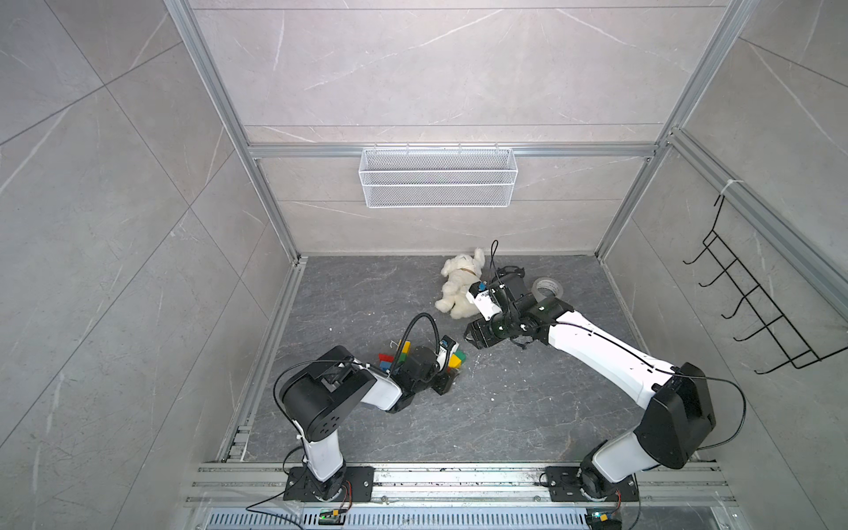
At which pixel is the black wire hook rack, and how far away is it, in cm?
(800, 354), 58.8 cm
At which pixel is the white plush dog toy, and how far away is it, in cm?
(459, 270), 107.2 cm
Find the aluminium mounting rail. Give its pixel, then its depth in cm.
(660, 484), 76.3 cm
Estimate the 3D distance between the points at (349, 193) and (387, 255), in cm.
28.2
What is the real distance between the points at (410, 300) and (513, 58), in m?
0.73
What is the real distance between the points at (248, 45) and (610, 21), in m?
0.83
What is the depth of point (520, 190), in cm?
105.1
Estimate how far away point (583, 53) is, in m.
0.77
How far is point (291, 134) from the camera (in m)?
0.92
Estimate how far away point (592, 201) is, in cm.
108.4
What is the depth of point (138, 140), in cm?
61.9
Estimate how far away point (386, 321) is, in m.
1.05
